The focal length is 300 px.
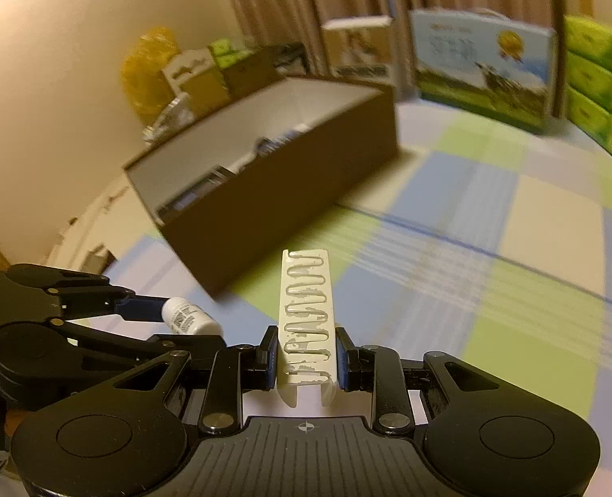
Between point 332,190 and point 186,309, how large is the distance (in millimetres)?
247

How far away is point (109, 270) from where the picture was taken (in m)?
0.415

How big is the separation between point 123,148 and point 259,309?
5.331ft

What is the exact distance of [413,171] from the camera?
0.400 meters

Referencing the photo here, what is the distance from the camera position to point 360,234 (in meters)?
0.344

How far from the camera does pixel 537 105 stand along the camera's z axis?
0.361m

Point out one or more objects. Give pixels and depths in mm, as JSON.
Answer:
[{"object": "white ribbed plastic clip", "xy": [306, 305], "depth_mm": 135}, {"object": "brown box", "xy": [290, 185], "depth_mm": 323}]

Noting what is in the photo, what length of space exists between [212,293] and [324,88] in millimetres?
371

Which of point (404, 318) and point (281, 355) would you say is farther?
point (404, 318)

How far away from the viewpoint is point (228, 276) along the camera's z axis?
327 mm

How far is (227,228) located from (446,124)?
1.409 feet

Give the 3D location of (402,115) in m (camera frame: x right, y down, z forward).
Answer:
(0.186, -0.259, 0.521)

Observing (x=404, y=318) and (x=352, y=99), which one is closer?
(x=404, y=318)

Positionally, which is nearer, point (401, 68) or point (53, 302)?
point (53, 302)

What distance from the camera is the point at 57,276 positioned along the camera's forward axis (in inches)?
5.71

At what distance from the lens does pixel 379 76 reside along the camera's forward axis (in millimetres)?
522

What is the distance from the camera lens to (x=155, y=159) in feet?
1.394

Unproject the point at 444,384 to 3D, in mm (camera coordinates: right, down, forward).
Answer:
(36, 35, 67)
